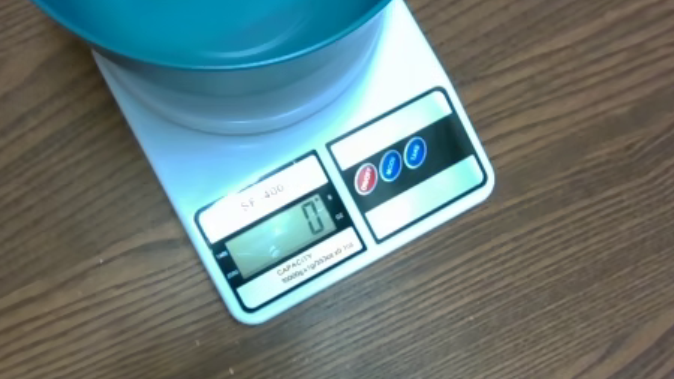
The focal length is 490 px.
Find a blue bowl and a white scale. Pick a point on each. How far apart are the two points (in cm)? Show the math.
Blue bowl: at (183, 30), depth ≈ 21.5 cm
White scale: at (312, 171), depth ≈ 23.6 cm
Gap in the image plane ≈ 8.2 cm
Depth gap = 23.6 - 21.5 = 2.1 cm
Total distance = √(gap in the image plane² + depth gap²) = √(8.2² + 2.1²) = 8.5 cm
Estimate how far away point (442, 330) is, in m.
0.255
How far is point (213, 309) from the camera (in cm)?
25.0
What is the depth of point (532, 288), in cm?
26.0
